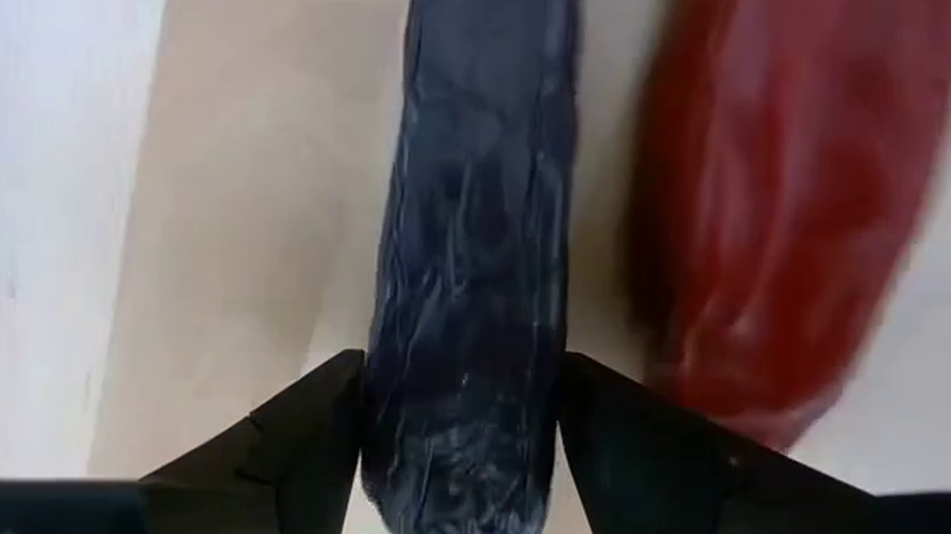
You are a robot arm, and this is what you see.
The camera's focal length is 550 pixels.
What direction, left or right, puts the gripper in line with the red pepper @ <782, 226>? Right.
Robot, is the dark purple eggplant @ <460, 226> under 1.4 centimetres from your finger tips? No.
